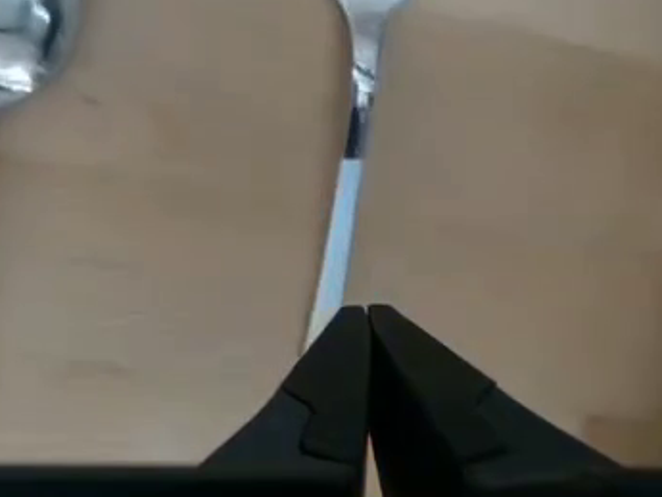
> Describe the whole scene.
A utensil with a metal upper part and a pale handle lies on a light brown, wood-like surface, with its head cut off by the top edge. Part of a shiny, rounded silver object shows in the upper left corner. Black gripper fingers reach in from the bottom, with their tips near the end of the handle.
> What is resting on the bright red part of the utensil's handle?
The handle has no bright red part; it is pale bluish-white with a silver metal section.
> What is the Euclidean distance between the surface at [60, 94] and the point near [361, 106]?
0.064 m
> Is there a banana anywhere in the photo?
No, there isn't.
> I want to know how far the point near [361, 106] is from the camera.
0.138 m
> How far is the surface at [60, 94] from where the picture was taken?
0.127 m
